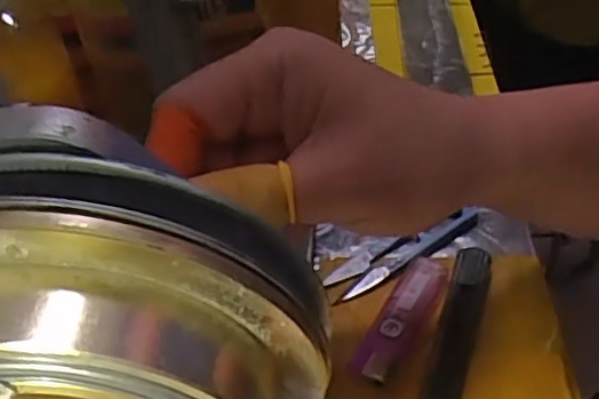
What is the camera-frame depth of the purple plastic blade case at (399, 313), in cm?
34.6
